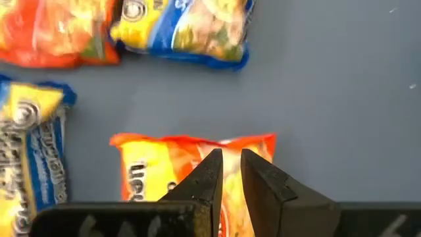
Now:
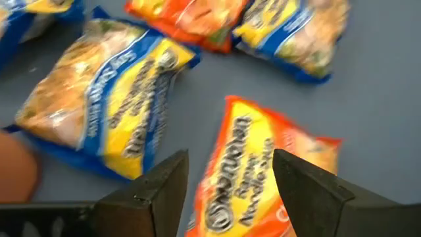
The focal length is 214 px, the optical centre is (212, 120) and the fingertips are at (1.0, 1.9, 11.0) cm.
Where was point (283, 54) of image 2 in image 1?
[181, 45]
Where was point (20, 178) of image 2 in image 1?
out of view
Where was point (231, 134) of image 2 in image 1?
[130, 188]
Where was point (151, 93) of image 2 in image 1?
[18, 170]
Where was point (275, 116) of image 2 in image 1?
[181, 141]
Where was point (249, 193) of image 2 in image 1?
out of view
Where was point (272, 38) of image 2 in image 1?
[163, 26]
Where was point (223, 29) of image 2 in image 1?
[96, 37]
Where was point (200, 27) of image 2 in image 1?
[68, 43]
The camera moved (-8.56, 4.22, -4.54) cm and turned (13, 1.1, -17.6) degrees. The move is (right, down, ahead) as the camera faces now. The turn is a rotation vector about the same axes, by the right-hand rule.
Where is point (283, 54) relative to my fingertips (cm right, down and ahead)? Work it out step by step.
In image 1: (181, 45)
Lens distortion: small
Without the rotation = (181, 45) rotated by (-13, -1.1, 17.6) degrees = (194, 89)
Disparity in x = 194 - 283 = -89 px
Pixels from centre = 194 - 212 = -18 px
Depth = (focal length * move right - pixels from centre * move ahead) / disparity = (214 * (-8.56) - (-18) * (-4.54)) / (-89) = (-1831.84 - 81.72) / (-89) = -1913.56 / (-89) = 21.5 cm
Right of the camera = (x - centre x) * depth / focal length = (283 - 212) * 21.5 / 214 = 7.1 cm
Down from the camera = (y - centre y) * depth / focal length = (54 - 120) * 21.5 / 214 = -6.6 cm
From the fingertips = (right, down, depth) - fingertips = (7.1, -6.6, 21.5) - (1.0, 1.9, 11.0) = (6.1, -8.5, 10.5) cm
Would closing now pinch that exact spot? no
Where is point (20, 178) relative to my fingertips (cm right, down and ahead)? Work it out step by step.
In image 1: out of view, so can't triangulate
Estimated depth: about 14.7 cm
Right of the camera: about -13.4 cm
Down from the camera: about 4.0 cm
From the fingertips = (right, down, depth) - fingertips = (-13.4, 4.0, 14.7) - (1.0, 1.9, 11.0) = (-14.4, 2.1, 3.7) cm
Would closing now pinch that exact spot? no
